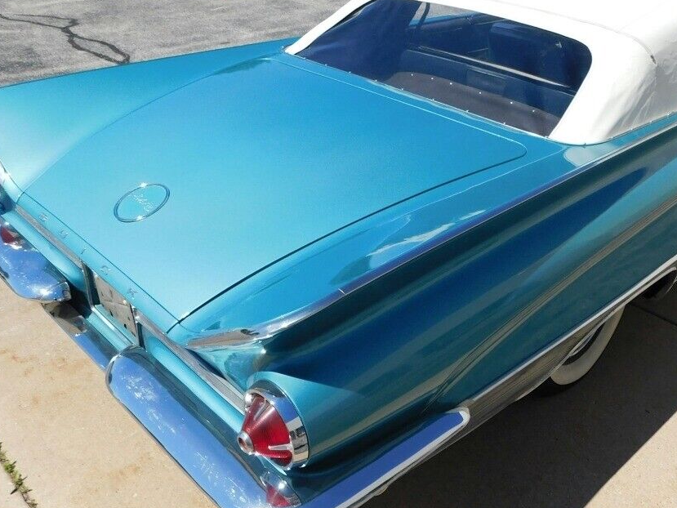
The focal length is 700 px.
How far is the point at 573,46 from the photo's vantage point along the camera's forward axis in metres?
2.49

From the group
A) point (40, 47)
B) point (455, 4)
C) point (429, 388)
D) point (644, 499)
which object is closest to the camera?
point (429, 388)

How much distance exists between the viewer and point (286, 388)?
1.67m

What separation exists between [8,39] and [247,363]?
6740 millimetres

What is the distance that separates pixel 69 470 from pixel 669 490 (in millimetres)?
2044

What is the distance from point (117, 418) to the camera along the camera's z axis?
107 inches

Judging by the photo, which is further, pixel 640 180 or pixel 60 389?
pixel 60 389

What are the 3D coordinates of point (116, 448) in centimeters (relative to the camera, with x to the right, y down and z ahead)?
(-77, 68, 261)

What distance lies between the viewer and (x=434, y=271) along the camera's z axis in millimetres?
1871

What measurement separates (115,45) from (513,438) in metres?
5.88

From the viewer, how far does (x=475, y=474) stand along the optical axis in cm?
245

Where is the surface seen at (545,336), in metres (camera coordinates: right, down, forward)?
(0.64, 0.26, 2.13)

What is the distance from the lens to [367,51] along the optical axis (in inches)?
119

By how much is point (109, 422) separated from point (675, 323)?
242 cm

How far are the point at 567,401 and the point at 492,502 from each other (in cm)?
60

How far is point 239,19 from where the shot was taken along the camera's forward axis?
8.00 m

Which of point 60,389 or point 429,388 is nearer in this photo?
point 429,388

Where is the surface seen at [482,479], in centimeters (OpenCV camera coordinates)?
(50, 78, 243)

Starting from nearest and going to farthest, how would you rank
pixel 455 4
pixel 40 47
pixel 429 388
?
pixel 429 388 → pixel 455 4 → pixel 40 47

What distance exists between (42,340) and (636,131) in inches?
99.4

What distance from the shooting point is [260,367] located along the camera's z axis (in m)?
1.72

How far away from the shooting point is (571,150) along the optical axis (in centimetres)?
227

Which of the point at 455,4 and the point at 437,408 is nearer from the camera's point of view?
the point at 437,408
